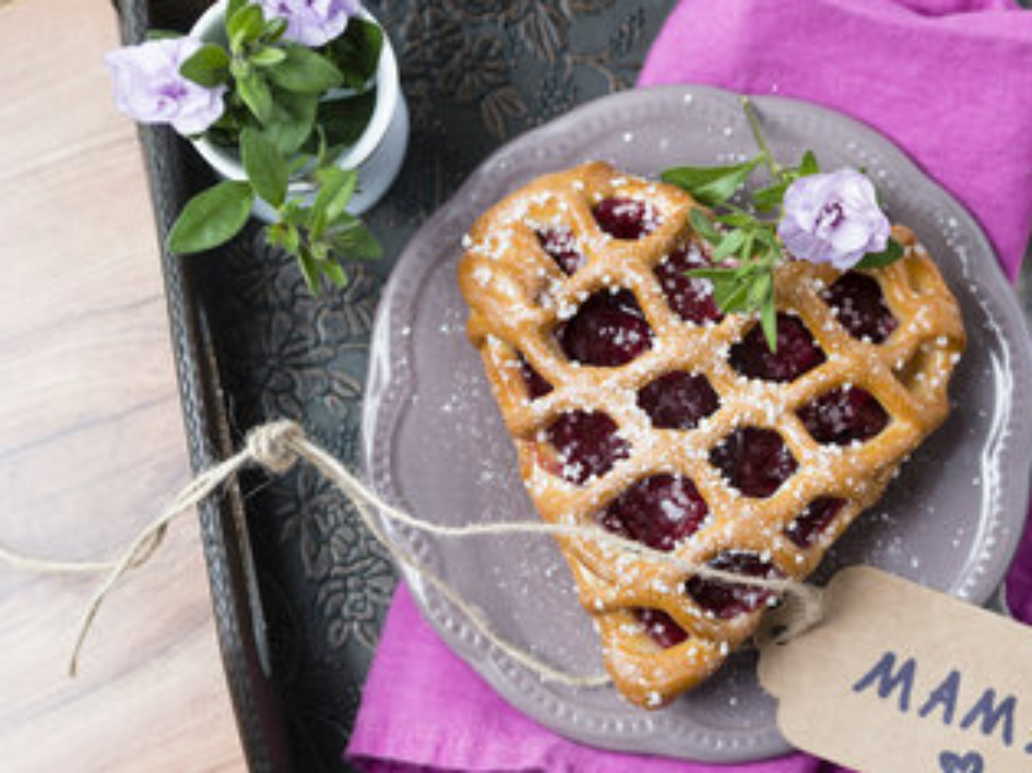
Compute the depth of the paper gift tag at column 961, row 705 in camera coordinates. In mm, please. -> about 712 millimetres
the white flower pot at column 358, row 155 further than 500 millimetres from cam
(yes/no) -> yes
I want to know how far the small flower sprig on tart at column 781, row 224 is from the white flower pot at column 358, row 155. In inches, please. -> about 5.2 inches
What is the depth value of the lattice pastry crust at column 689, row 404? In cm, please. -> about 69.8 centimetres
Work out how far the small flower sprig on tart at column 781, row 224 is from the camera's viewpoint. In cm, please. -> about 66.6 centimetres
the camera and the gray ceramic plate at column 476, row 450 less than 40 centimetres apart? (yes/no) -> no
